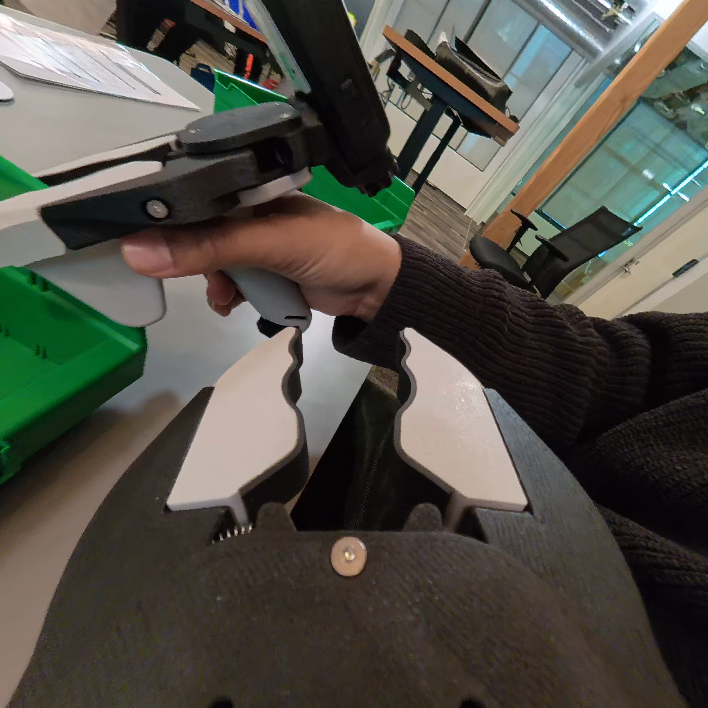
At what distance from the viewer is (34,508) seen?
134 mm

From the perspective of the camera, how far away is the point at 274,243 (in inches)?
5.19

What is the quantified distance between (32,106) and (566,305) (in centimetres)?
57.5

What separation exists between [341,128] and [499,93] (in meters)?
1.73

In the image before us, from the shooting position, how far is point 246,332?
265 millimetres

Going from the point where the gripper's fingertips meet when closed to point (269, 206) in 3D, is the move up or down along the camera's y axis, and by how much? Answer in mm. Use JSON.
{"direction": "up", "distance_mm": 59}

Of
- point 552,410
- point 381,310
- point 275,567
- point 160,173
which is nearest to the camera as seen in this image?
point 275,567

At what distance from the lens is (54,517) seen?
0.14 meters

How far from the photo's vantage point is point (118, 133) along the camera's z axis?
376mm

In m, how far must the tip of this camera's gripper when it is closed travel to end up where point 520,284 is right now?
2.04

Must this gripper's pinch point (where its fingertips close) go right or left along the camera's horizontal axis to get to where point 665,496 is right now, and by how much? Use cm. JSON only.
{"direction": "right", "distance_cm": 18.6}

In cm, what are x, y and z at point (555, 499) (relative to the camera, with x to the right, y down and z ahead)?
(4.2, 3.0, 6.1)

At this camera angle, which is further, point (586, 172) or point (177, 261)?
point (586, 172)

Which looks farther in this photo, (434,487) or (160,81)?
(160,81)

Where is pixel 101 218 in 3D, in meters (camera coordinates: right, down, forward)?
(-0.084, -0.045, 0.099)

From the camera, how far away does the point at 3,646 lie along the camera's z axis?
108mm

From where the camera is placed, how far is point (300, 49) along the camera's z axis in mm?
103

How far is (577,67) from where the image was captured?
15.970 ft

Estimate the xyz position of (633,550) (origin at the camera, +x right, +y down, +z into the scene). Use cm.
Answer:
(15.2, 10.7, 16.2)

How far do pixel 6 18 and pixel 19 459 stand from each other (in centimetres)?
70.0

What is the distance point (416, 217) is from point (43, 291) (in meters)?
4.36

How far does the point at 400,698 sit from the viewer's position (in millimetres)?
37

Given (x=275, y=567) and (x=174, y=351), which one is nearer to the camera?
(x=275, y=567)

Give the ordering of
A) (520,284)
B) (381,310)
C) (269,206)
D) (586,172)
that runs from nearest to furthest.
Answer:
(269,206), (381,310), (520,284), (586,172)

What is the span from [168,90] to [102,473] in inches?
28.14

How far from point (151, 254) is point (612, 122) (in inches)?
121.59

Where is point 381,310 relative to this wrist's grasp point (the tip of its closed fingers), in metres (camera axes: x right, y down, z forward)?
(0.016, -0.015, 0.024)
